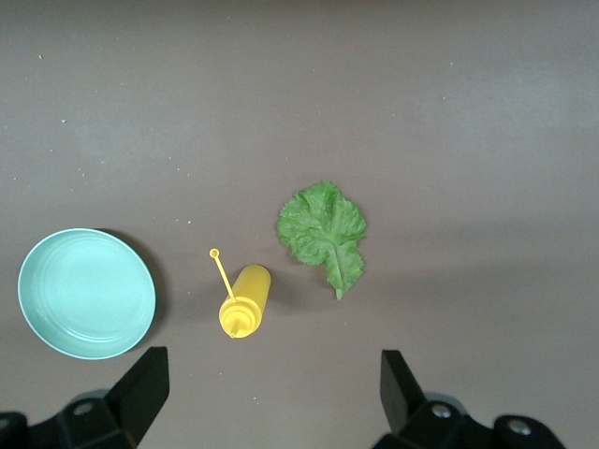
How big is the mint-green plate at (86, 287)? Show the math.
Real size ~ 19.6 cm
Edge pixels: (19, 293), (154, 293)
Apparent size = 154 - 19 = 135 px
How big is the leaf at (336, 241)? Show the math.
Real size ~ 14.3 cm
Edge pixels: (292, 197), (362, 267)
Apparent size = sqrt((362 - 292)**2 + (267 - 197)**2) = 99 px
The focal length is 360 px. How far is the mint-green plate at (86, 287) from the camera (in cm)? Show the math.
Depth = focal length * real size / apparent size = 360 * 19.6 / 135 = 52.3 cm
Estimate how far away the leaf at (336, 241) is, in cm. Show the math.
Depth = focal length * real size / apparent size = 360 * 14.3 / 99 = 52.0 cm
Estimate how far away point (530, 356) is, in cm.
56.0
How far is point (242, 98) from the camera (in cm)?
50.2
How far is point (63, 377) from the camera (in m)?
0.570
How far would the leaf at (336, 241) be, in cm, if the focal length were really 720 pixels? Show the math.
Depth = focal length * real size / apparent size = 720 * 14.3 / 99 = 104.0 cm
